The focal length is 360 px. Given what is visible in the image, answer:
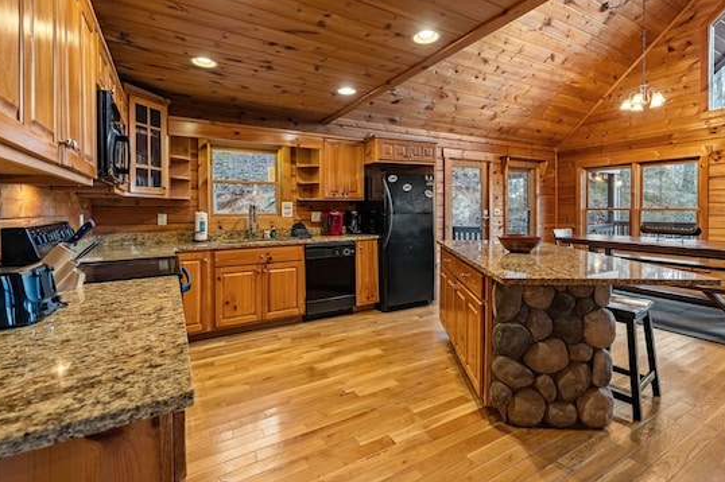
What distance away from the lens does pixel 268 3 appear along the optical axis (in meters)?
2.08

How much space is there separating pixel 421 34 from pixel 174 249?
8.73 ft

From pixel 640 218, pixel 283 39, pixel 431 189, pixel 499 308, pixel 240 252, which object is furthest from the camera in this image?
pixel 640 218

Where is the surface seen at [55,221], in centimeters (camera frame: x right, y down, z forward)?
(-186, -12, 226)

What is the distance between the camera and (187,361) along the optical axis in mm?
884

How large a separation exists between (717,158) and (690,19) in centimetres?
184

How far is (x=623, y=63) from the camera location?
4.96 metres

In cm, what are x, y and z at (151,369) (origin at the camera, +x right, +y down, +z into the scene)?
(-47, 28, 83)

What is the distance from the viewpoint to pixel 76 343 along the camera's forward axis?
997 mm

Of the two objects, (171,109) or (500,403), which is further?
(171,109)

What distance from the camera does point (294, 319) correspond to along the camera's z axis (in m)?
3.95

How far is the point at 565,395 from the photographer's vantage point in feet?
6.66

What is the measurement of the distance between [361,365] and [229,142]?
8.96 ft

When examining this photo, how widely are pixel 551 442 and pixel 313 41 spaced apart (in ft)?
9.46

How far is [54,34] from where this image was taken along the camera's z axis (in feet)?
3.77

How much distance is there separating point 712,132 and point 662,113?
2.15 feet

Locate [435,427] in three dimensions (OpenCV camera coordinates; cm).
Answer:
(42, 105, 208)

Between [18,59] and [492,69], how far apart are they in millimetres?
4438

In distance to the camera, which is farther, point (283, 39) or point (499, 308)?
point (283, 39)

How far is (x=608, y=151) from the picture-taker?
5612 millimetres

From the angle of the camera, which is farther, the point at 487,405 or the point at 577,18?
the point at 577,18

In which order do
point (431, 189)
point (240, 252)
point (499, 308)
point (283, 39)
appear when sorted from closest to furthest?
1. point (499, 308)
2. point (283, 39)
3. point (240, 252)
4. point (431, 189)

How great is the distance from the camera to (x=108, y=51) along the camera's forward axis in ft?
7.52
